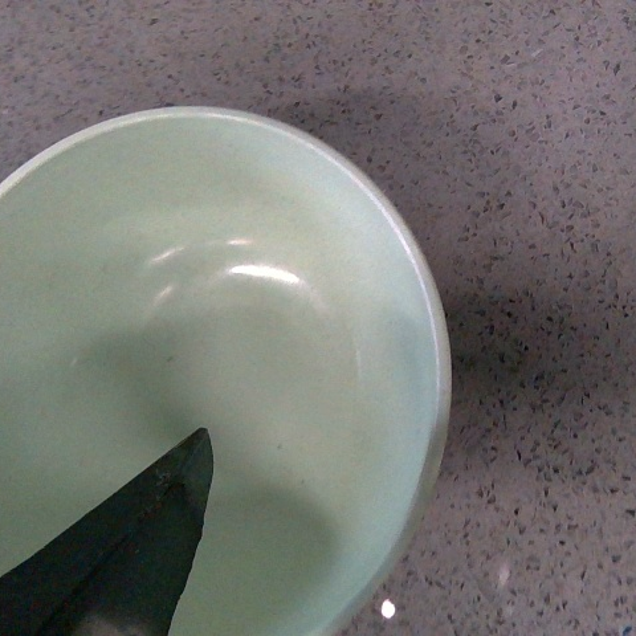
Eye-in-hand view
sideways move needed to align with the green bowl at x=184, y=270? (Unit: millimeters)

Roughly 66 mm left.

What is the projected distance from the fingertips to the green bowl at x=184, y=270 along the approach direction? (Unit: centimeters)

Looks like 7.3 cm.

